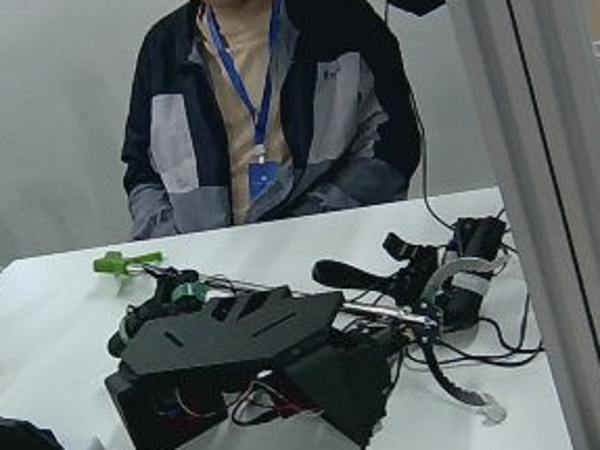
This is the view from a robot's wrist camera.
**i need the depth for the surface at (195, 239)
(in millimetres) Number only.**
1566

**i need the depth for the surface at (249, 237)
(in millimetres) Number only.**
1502

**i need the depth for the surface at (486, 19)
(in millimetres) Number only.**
510

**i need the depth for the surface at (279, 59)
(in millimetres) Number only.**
1778

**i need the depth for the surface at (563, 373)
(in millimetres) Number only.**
608

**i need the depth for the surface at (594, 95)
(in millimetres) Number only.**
515

